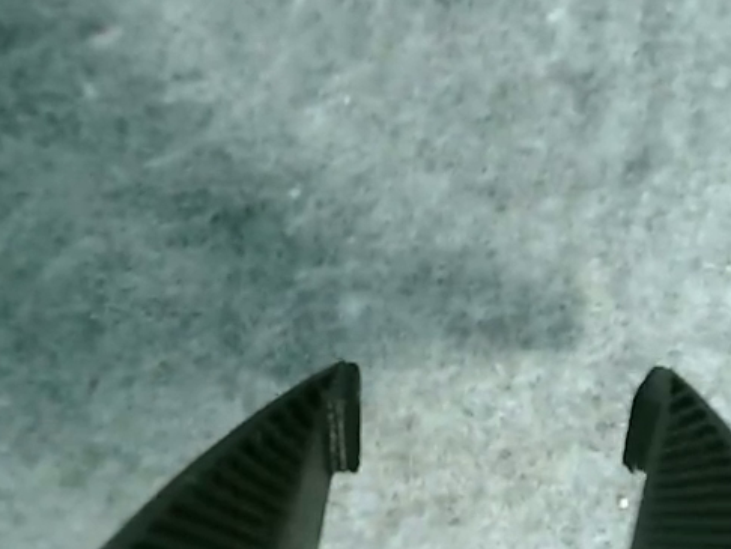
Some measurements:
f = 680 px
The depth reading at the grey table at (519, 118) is 126 millimetres.
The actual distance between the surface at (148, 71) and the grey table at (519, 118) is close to 70 millimetres.
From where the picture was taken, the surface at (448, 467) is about 142 millimetres away.
